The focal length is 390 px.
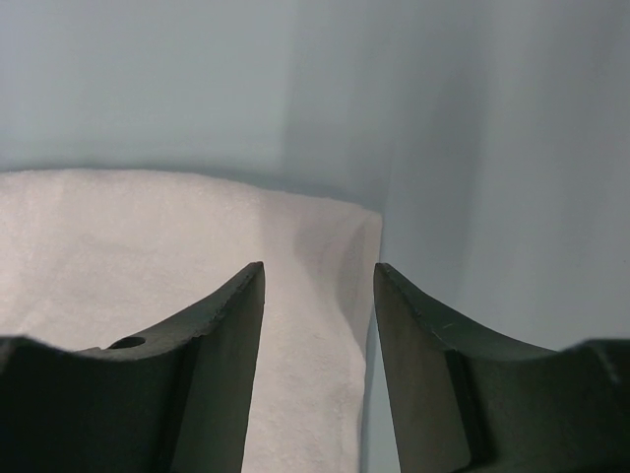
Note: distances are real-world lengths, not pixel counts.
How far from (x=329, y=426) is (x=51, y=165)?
0.283 m

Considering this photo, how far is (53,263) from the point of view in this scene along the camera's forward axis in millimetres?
295

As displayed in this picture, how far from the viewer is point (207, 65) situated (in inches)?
9.30

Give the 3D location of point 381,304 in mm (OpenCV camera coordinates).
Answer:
(21, 22, 130)

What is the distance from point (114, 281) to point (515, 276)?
9.93 inches

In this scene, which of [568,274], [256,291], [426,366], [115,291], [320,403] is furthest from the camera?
[115,291]

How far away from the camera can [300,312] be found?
215 mm

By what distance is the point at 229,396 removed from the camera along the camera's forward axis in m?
0.095

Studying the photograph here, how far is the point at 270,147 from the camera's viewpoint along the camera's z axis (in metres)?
0.222

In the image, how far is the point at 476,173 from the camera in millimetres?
179

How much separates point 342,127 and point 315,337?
115 mm

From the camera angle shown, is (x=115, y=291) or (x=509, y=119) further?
(x=115, y=291)

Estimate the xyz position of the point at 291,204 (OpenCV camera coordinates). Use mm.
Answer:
(-15, -19, 215)

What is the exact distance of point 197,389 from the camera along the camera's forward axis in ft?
0.237

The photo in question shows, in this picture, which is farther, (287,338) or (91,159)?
(91,159)

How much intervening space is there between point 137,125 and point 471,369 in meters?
0.267

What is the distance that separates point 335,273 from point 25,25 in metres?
0.321

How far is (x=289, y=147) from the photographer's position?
0.217 metres

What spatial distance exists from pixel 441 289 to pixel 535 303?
1.61 inches

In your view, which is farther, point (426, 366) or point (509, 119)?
point (509, 119)

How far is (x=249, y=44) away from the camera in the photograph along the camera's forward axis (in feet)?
0.734

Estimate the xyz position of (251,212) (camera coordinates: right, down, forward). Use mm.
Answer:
(-40, -16, 226)

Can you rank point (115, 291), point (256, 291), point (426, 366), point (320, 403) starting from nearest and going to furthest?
point (426, 366) → point (256, 291) → point (320, 403) → point (115, 291)
